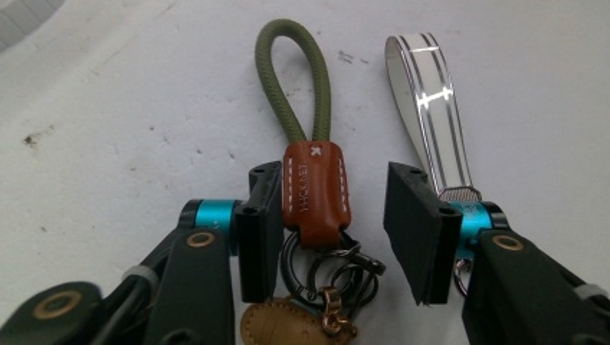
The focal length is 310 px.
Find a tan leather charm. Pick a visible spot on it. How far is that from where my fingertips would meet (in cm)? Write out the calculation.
Where the fingertips would meet: pixel (331, 193), depth: about 11.4 cm
Tan leather charm: pixel (317, 203), depth: about 10.6 cm
Forward = object depth - fingertip depth = 10.6 - 11.4 = -0.8 cm
Right of the fingertips: about -0.5 cm
Down from the fingertips: about 0.3 cm
Total distance = sqrt(forward^2 + right^2 + down^2) = sqrt((-0.8)^2 + (-0.5)^2 + 0.3^2) = 1.0 cm
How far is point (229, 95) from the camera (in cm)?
14.3
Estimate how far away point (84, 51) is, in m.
0.16
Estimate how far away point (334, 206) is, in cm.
10.7
